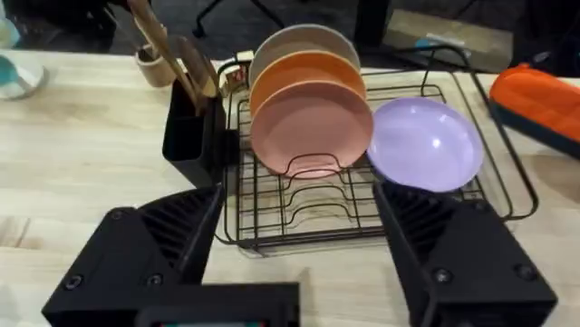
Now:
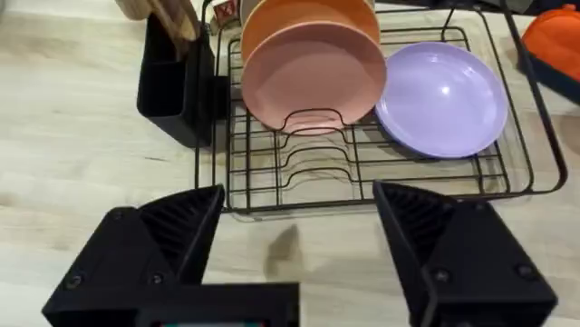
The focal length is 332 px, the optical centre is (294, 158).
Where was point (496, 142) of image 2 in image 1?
[477, 178]
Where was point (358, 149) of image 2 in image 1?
[354, 189]
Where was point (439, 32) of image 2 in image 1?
[419, 89]
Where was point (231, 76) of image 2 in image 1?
[240, 130]
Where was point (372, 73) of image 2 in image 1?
[361, 122]
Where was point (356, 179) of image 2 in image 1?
[354, 215]
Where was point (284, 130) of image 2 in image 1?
[287, 174]
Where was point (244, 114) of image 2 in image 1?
[251, 162]
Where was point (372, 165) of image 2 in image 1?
[367, 202]
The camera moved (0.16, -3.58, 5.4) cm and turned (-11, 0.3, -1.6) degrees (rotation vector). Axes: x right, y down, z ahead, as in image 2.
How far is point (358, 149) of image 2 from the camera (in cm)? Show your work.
Match in image 1: (354, 189)
Lens distortion: small
Corrected for the turn = (354, 189) rotated by (11, -0.3, 1.6) degrees = (352, 127)
Shift in y = 127 − 149 = -22 px
Pixels from centre = 127 − 158 = -31 px
Depth = (focal length × move down − pixels from centre × move ahead) ÷ shift = (332 × (-3.58) − (-31) × 5.4) ÷ (-22) = (-1188.56 − (-167.4)) ÷ (-22) = -1021.16 ÷ (-22) = 46.4 cm
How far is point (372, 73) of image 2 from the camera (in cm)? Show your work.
Match in image 1: (361, 122)
Lens distortion: small
Corrected for the turn = (361, 122) rotated by (11, -0.3, 1.6) degrees = (364, 57)
Shift in y = 57 − 73 = -16 px
Pixels from centre = 57 − 158 = -101 px
Depth = (focal length × move down − pixels from centre × move ahead) ÷ shift = (332 × (-3.58) − (-101) × 5.4) ÷ (-16) = (-1188.56 − (-545.4)) ÷ (-16) = -643.16 ÷ (-16) = 40.2 cm
